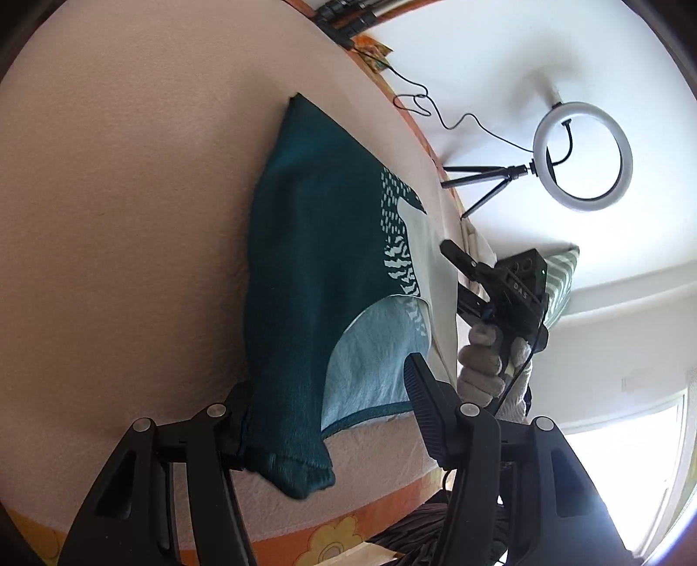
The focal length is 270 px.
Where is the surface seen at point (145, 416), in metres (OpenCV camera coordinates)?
(-0.070, 0.044, 0.067)

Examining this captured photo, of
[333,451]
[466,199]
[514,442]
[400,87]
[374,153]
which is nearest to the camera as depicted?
[514,442]

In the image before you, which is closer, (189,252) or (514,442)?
(514,442)

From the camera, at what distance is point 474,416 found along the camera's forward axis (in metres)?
0.070

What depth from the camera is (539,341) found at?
214 millimetres

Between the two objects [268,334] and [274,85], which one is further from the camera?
[274,85]

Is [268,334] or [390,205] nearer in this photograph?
[268,334]

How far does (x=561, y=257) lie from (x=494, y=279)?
34.49 inches

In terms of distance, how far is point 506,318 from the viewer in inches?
8.84

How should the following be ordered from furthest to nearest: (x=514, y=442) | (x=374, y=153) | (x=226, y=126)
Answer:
(x=374, y=153) > (x=226, y=126) > (x=514, y=442)

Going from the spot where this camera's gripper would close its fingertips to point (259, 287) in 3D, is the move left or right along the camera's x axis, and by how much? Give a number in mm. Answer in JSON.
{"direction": "left", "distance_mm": 37}

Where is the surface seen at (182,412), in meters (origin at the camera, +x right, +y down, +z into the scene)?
(-0.060, 0.046, 0.079)

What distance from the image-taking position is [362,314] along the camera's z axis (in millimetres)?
158

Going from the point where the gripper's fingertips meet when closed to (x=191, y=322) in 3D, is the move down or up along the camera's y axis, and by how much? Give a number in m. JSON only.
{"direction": "up", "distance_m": 0.022}

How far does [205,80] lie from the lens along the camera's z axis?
104 mm

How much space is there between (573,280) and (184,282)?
1.502m

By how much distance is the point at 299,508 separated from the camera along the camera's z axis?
108mm

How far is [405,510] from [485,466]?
21.7 centimetres

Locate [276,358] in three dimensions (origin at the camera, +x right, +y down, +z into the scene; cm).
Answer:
(-2.6, 2.7, 9.9)

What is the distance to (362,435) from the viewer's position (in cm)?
16.2

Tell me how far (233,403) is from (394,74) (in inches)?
21.08

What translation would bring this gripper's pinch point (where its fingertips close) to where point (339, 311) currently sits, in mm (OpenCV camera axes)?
(-3, -23, 16)

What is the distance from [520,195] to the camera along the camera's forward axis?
59.1 cm

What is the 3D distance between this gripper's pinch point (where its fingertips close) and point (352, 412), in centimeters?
3.4

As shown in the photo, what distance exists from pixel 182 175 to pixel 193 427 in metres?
0.099

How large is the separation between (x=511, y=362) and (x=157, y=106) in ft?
1.041

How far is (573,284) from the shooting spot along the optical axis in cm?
102.8
